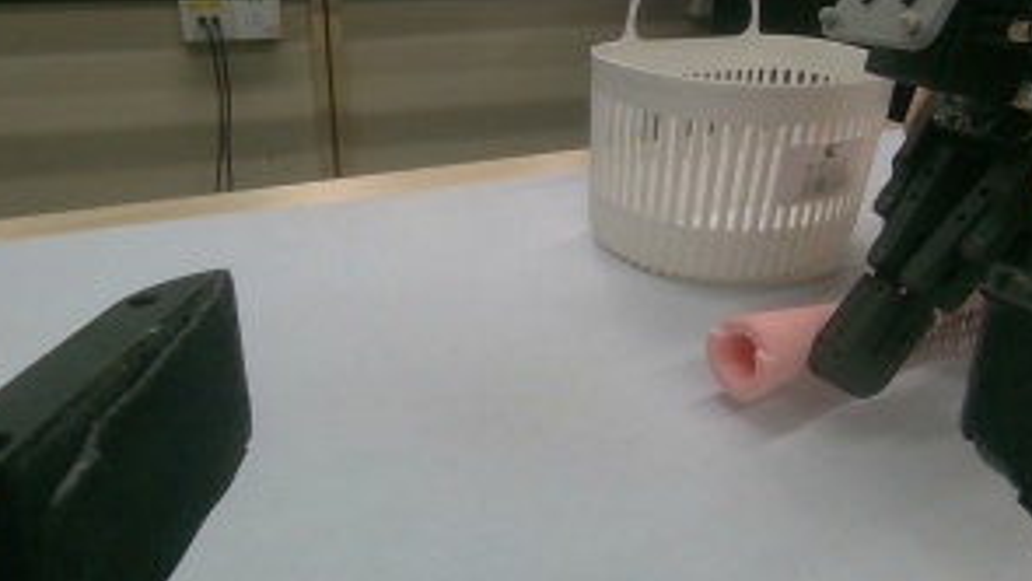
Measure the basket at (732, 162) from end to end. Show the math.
Actual size ≈ 13.9 cm
Opposite edges: (592, 78), (873, 154)
Size in the image = √((873 − 592)² + (154 − 78)²) = 291 px
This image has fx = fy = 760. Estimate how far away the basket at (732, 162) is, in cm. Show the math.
Distance = focal length × actual size / size in the image = 760 × 13.9 / 291 = 36.3 cm
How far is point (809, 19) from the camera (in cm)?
152.1
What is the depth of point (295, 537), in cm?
21.9
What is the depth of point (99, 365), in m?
0.06
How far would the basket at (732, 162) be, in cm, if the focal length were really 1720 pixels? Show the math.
Distance = focal length × actual size / size in the image = 1720 × 13.9 / 291 = 82.2 cm
